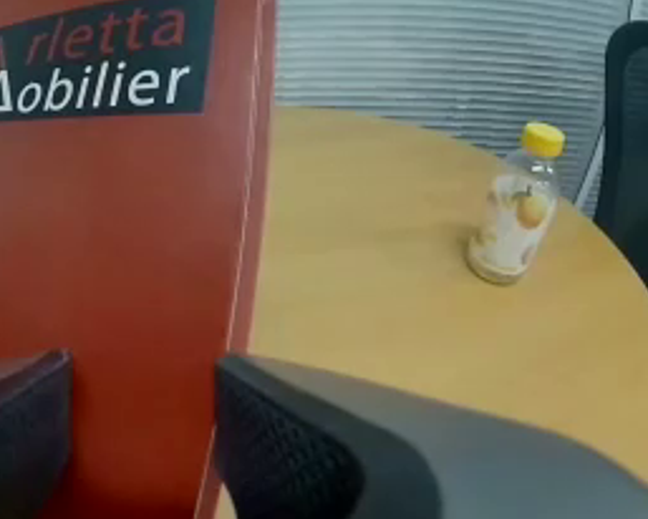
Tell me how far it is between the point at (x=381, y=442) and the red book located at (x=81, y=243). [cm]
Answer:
9.4 cm
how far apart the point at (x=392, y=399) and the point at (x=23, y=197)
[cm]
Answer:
12.0 cm
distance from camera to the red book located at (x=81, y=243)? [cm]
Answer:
10.0 cm
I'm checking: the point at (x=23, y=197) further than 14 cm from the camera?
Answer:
no
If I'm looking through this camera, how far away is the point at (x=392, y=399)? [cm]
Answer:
9.1 cm
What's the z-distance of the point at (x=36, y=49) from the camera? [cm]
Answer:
9.5 cm
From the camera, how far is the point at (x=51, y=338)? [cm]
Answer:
9.9 cm
